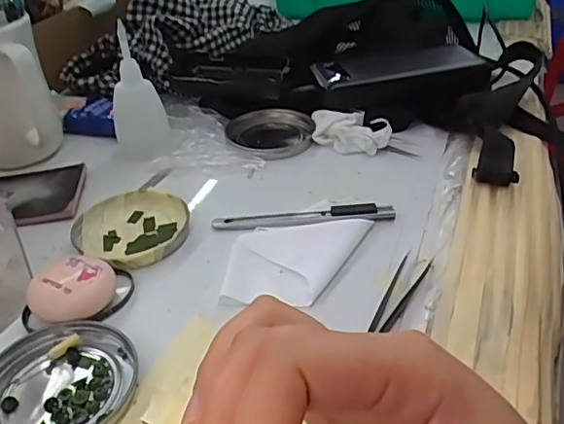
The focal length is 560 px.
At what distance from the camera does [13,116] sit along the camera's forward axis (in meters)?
0.443

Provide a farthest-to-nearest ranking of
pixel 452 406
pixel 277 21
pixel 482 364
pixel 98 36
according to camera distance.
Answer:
pixel 277 21
pixel 98 36
pixel 482 364
pixel 452 406

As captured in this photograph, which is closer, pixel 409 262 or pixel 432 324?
pixel 432 324

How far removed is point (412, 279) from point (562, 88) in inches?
74.01

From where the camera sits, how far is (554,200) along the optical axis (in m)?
0.411

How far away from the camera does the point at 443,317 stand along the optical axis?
0.313 m

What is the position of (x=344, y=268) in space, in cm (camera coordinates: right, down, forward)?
(3.9, 3.5, 34.6)

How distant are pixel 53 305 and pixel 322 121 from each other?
0.272 metres

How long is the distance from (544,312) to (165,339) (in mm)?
213

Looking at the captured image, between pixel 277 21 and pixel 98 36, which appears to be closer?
pixel 98 36

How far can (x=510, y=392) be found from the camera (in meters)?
0.275

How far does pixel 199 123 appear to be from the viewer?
510mm

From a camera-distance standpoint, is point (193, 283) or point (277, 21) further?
point (277, 21)

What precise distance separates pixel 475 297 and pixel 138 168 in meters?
0.288

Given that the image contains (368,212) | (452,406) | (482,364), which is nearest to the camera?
(452,406)

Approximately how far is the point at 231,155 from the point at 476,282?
22.6cm

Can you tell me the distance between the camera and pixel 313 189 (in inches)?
16.78

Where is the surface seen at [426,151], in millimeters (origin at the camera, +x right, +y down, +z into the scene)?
(119, -50, 462)

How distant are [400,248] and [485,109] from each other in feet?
0.612

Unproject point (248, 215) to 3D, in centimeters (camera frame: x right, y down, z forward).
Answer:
(-2.4, 0.2, 40.1)

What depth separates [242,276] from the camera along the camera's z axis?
0.348 meters

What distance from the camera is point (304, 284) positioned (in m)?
0.338

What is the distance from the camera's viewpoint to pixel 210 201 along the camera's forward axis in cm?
41.9
